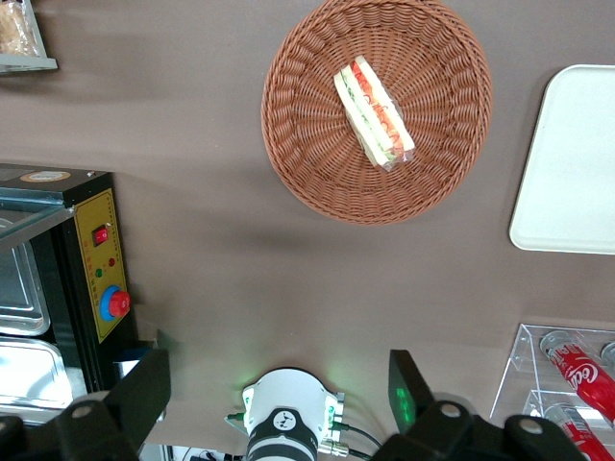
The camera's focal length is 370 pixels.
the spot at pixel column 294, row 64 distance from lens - 47.9 cm
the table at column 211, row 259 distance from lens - 64.1 cm
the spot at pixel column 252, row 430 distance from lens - 62.6 cm
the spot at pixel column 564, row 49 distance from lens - 48.1 cm
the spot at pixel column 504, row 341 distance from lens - 66.5 cm
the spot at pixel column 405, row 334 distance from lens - 67.4 cm
